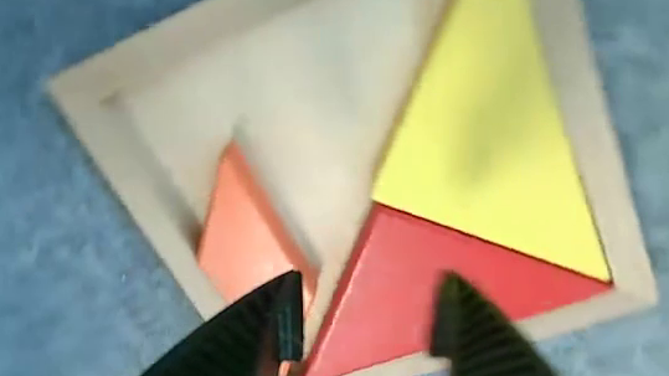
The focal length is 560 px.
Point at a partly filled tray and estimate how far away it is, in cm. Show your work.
Location: (98, 92)
Edge pixels: (132, 217), (599, 80)
Size in the image = sqrt((599 - 132)^2 + (217 - 80)^2) = 487 px
Real size: about 12.1 cm
Distance = focal length * real size / size in the image = 560 * 12.1 / 487 = 13.9 cm
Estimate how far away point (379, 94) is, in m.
0.14
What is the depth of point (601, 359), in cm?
17.2
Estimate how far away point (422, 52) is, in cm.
13.3
